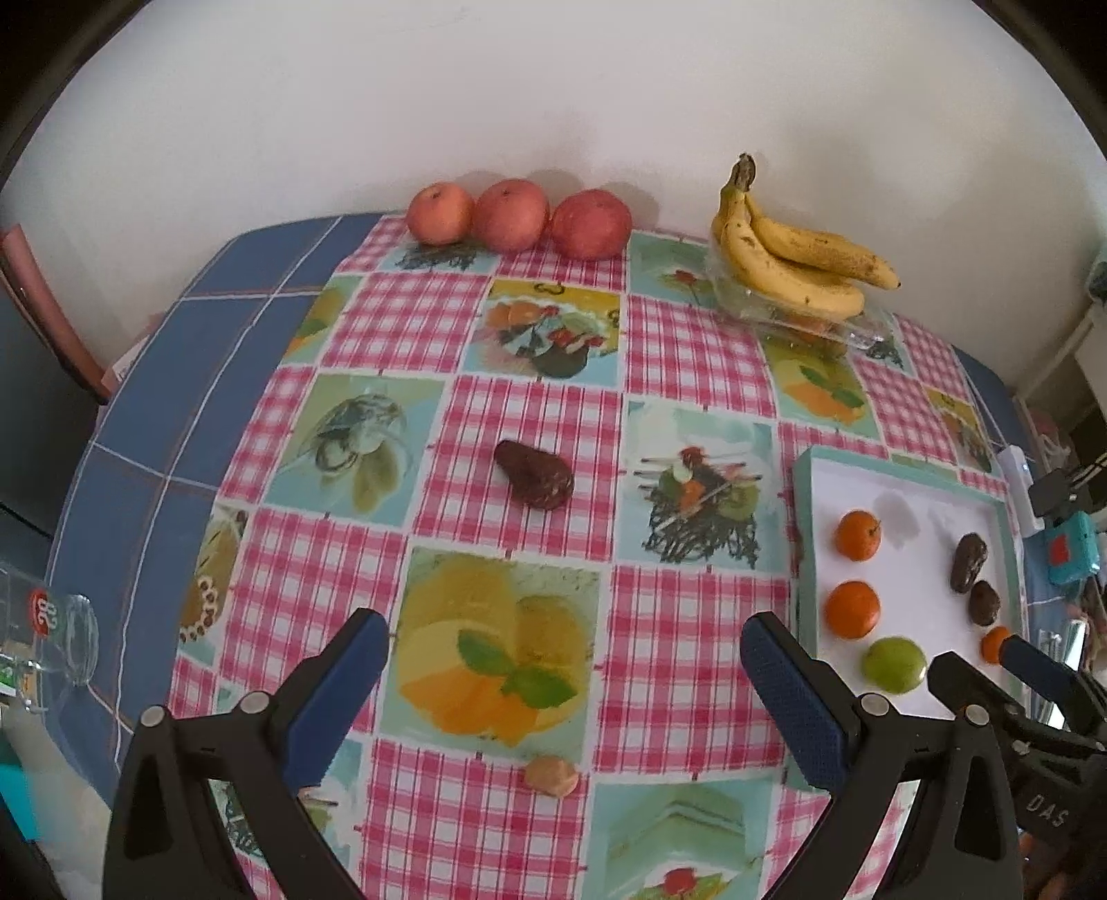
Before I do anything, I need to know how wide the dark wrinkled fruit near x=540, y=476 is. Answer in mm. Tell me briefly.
About 32 millimeters, judging by the image.
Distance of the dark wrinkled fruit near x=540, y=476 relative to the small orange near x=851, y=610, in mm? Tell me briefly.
About 209 millimeters.
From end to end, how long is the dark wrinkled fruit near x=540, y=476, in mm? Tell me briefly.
Looks like 47 millimeters.
